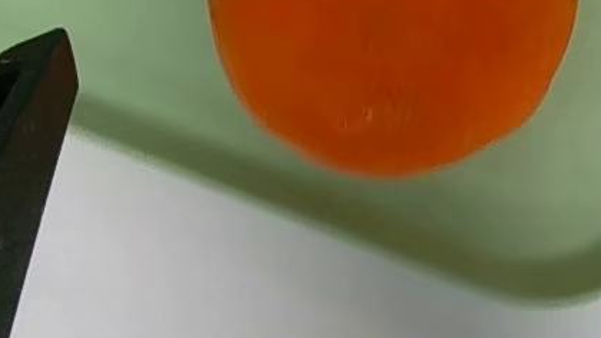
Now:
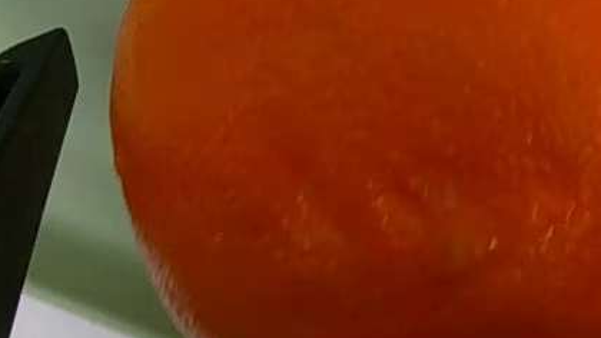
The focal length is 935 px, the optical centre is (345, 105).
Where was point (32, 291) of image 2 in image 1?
[143, 159]
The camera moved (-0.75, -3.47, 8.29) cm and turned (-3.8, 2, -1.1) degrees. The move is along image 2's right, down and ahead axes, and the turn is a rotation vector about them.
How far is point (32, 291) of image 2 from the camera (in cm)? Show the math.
Match in image 1: (143, 159)
Lens distortion: small
Corrected for the turn = (143, 159) rotated by (3.8, -2, 1.1) degrees = (108, 93)
Parallax in y = 93 − 291 = -198 px
Pixels from centre = 93 − 105 = -12 px
Depth = (focal length × move down − pixels from centre × move ahead) ÷ parallax = (935 × (-3.47) − (-12) × 8.29) ÷ (-198) = (-3244.45 − (-99.48)) ÷ (-198) = -3144.97 ÷ (-198) = 15.9 cm
